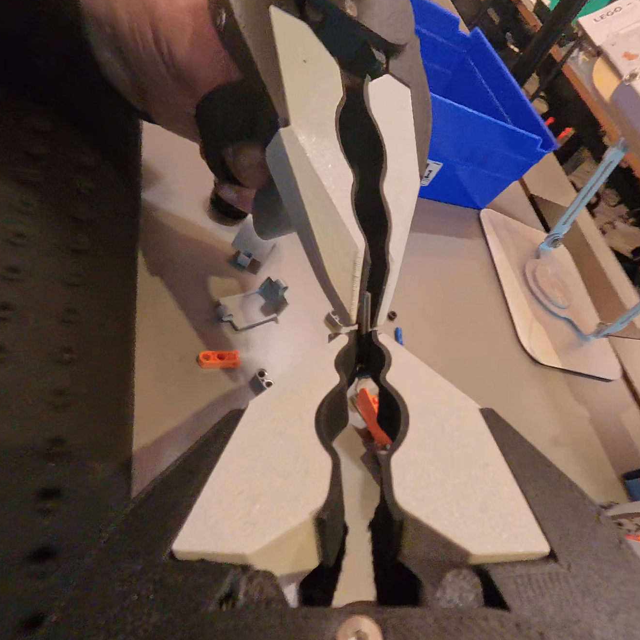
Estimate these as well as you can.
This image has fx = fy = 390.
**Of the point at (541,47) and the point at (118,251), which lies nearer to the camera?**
point at (118,251)

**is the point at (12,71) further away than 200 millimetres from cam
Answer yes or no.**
Yes.

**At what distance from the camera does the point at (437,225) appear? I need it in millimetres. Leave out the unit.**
431

